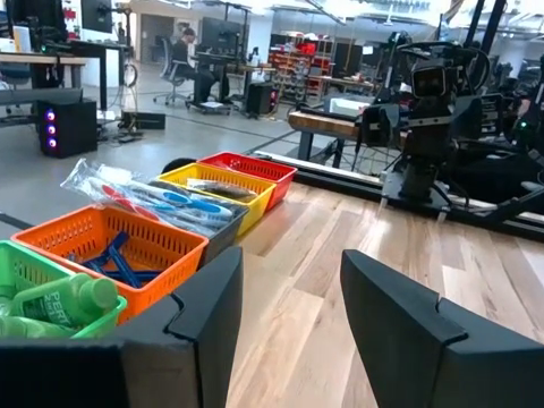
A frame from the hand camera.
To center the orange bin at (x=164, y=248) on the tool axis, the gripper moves 117 mm left and 125 mm down.
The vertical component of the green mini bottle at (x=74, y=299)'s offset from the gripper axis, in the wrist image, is 95 mm down.
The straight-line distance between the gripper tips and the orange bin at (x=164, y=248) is 317 mm.
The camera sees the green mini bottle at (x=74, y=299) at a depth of 259 mm.
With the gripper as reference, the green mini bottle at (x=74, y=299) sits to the left.
